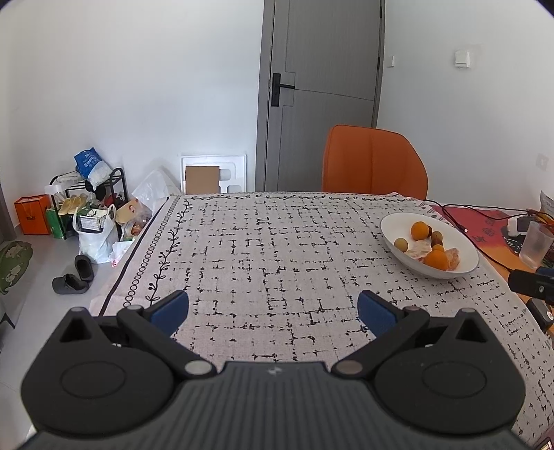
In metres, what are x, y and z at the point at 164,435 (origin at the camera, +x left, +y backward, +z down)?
(0.022, -0.035, 0.040)

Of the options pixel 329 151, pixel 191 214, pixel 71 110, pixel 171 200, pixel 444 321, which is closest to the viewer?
pixel 444 321

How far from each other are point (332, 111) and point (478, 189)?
1150 millimetres

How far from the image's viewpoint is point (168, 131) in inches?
63.13

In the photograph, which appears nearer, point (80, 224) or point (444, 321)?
point (444, 321)

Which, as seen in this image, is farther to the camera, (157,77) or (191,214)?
(157,77)

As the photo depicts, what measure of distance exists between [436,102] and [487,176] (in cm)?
52.3

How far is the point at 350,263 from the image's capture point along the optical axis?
1.310 feet

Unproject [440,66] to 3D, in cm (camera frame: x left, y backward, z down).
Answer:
(-88.6, -95.0, -87.6)

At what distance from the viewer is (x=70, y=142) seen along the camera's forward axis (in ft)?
4.798

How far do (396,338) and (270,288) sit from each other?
281 mm

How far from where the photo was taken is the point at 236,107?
159.3cm

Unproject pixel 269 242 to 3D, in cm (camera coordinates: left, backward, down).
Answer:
(0.9, -43.4, 1.9)

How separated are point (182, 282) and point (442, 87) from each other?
1461 mm

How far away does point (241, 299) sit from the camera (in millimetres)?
321

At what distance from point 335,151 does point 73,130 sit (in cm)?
193.7

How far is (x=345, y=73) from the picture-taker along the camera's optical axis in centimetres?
153.6

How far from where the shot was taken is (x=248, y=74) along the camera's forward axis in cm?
148.6

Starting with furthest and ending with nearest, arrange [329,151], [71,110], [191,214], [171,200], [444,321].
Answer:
[71,110], [329,151], [171,200], [191,214], [444,321]

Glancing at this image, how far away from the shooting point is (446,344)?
6.1 centimetres

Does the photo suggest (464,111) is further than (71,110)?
No

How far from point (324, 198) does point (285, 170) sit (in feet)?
4.179

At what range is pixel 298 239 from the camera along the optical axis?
1.459 feet
